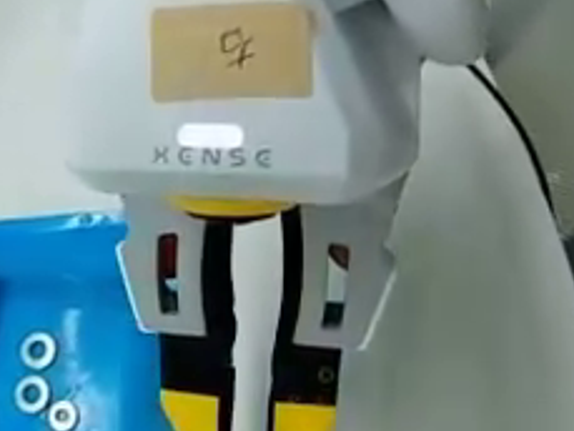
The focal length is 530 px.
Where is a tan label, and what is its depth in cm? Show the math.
Position in the image: (236, 51)
Edge pixels: (149, 53), (311, 48)
Span in the image = sqrt((311 - 149)^2 + (53 - 48)^2) = 162 px
Real span ≈ 2.6 cm
Distance = focal length * real span / span in the image = 530 * 2.6 / 162 = 8.5 cm
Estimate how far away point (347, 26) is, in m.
0.08
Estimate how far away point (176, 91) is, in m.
0.08
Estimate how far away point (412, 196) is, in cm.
29.3
